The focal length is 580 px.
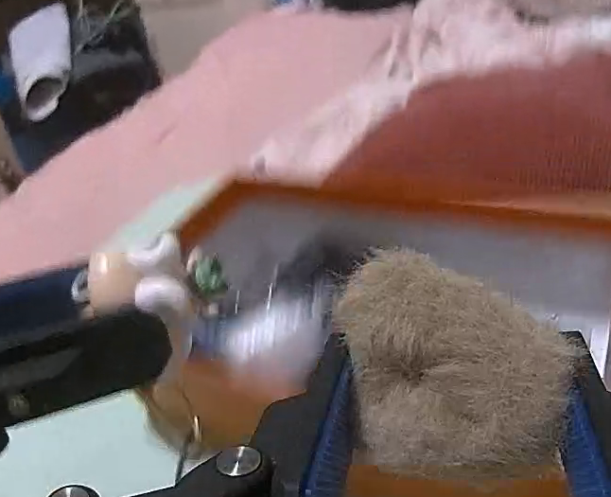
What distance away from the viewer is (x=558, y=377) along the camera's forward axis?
9.3 centimetres

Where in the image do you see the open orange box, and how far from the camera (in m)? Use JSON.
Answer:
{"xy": [454, 208], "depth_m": 0.261}

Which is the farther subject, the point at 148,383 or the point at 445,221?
the point at 445,221

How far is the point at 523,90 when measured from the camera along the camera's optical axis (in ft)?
1.29

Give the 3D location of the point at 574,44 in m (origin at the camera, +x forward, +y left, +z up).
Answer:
(0.513, -0.264, 0.205)

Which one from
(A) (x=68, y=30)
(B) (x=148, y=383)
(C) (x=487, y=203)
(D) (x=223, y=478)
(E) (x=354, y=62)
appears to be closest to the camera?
(D) (x=223, y=478)

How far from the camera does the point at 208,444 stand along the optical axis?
10.52 inches

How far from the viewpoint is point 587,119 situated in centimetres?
34.7

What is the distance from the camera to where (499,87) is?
1.346ft

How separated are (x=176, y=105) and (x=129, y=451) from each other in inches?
35.07

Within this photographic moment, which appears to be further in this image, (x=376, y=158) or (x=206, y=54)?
(x=206, y=54)

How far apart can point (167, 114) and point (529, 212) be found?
917 mm

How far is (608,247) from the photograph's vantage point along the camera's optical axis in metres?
0.22

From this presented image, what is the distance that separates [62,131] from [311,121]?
113.3cm

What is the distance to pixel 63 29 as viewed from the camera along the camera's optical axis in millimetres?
1681

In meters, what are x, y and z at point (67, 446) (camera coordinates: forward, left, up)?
(0.289, 0.135, -0.107)

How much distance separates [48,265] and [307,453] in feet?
2.46

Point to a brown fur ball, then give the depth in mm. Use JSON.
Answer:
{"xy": [454, 371], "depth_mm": 97}

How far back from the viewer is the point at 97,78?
64.78 inches
